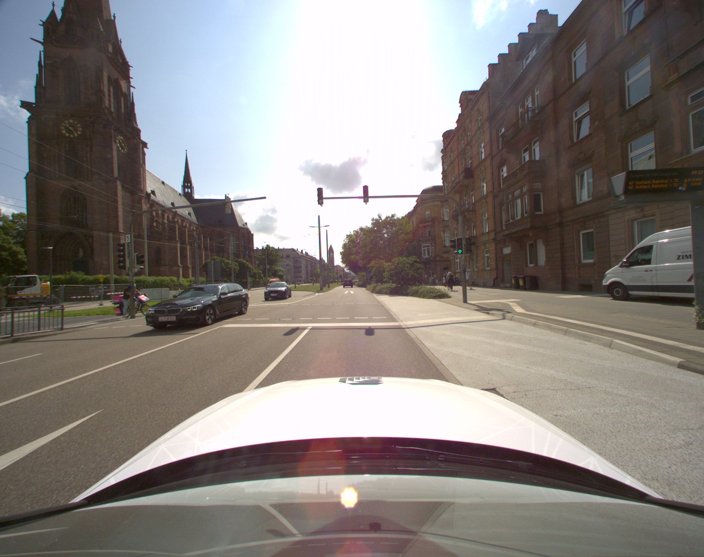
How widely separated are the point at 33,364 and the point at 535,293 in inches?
794

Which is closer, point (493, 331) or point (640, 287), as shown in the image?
point (493, 331)

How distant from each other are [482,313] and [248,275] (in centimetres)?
6420

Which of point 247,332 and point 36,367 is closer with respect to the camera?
point 36,367

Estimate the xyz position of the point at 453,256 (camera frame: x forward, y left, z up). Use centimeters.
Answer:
(3532, -1298, 273)

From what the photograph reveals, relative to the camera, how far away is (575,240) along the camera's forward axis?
1581 centimetres

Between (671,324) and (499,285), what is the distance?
19294mm

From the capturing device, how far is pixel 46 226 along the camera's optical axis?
45.3 metres

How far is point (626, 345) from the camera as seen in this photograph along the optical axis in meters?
4.42

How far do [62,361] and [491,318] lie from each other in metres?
10.7

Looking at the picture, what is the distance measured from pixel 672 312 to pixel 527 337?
5550 mm

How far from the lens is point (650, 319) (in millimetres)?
6701

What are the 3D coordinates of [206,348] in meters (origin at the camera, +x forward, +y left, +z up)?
(5.93, 3.39, -1.59)

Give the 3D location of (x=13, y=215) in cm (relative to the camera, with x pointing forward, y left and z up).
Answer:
(5622, 7321, 1290)

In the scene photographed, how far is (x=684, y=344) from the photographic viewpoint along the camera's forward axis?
436cm

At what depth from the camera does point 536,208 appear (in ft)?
64.4

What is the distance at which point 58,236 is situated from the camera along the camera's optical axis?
4473cm

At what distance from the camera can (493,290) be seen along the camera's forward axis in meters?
20.0

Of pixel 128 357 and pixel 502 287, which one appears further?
pixel 502 287

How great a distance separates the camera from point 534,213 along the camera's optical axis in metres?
17.5

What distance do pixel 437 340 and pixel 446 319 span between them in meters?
2.68

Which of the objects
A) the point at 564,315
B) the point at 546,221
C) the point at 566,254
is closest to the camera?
the point at 564,315

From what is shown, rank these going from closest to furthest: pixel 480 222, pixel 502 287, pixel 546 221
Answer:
pixel 546 221 → pixel 502 287 → pixel 480 222
